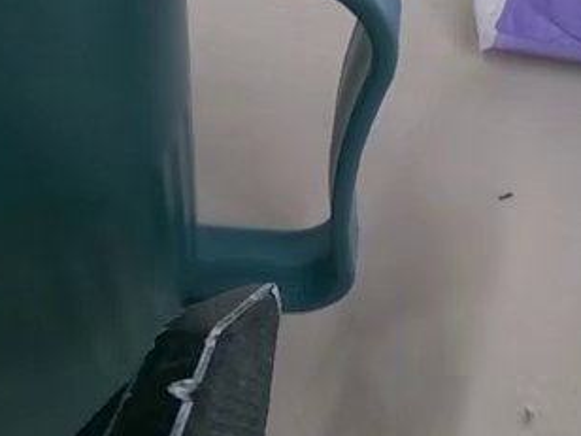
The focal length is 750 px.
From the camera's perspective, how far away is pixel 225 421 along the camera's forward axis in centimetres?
7.6

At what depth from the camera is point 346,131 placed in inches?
3.86

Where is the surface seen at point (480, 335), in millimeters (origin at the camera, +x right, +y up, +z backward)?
(36, -22, -139)

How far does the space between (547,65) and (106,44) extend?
0.485ft

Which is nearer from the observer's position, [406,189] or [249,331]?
[249,331]

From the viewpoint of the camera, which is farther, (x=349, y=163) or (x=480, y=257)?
(x=480, y=257)

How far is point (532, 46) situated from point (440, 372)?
0.102 metres

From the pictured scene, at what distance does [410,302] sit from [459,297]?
10 mm

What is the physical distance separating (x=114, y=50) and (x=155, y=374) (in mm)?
34

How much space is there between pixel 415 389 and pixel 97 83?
0.265 feet

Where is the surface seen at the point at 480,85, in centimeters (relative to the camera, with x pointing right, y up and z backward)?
(5.0, 3.5, -19.0)

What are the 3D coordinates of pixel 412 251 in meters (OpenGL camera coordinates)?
(0.025, -0.007, -0.151)

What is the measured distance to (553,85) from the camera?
192mm

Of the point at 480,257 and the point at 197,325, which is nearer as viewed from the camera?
the point at 197,325

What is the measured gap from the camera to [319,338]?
138mm

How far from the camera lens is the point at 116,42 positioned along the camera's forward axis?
0.269 feet

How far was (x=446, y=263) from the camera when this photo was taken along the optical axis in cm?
15.0

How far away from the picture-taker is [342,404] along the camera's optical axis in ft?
0.428

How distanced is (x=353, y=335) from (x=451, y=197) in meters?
0.043

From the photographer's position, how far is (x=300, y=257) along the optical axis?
0.134m

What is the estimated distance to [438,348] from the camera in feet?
0.452
